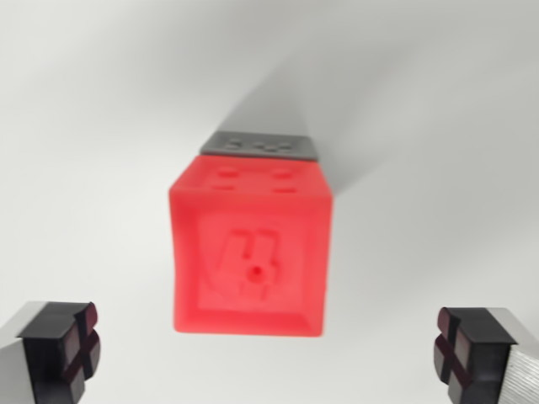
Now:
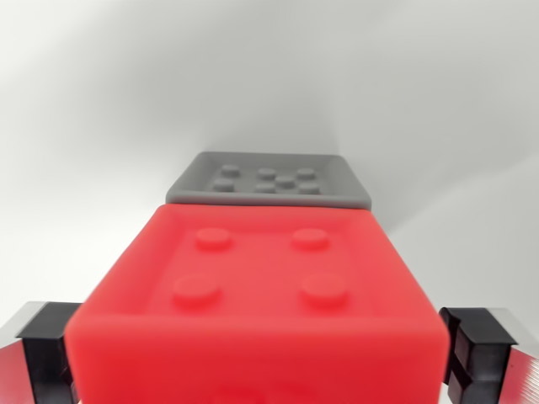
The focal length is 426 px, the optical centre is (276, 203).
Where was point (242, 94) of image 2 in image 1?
[244, 93]
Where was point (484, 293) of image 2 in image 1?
[406, 235]
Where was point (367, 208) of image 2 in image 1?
[315, 161]
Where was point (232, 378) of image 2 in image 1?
[239, 215]
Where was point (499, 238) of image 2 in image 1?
[415, 197]
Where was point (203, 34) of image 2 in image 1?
[221, 53]
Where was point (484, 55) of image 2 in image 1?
[402, 73]
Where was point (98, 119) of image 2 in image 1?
[149, 107]
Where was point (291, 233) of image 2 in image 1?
[270, 168]
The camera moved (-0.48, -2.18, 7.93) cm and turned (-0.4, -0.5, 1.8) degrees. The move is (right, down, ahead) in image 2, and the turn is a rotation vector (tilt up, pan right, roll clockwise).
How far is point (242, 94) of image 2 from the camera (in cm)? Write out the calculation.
Same point in image 1: (244, 93)
Lens distortion: small
Corrected for the turn = (244, 93) rotated by (0.4, 0.5, -1.8) degrees = (244, 91)
Shift in y = 91 − 94 = -3 px, too small to triangulate
Depth by eye ≈ 15.2 cm
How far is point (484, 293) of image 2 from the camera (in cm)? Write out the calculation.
Same point in image 1: (406, 235)
Lens distortion: small
Corrected for the turn = (406, 235) rotated by (0.4, 0.5, -1.8) degrees = (411, 228)
Shift in x = 411 − 484 = -73 px
Pixels from centre = 411 − 276 = 135 px
Depth = (focal length × move right − pixels from centre × move ahead) ÷ shift = (426 × (-0.48) − 135 × 7.93) ÷ (-73) = (-204.48 − 1070.55) ÷ (-73) = -1275.03 ÷ (-73) = 17.5 cm
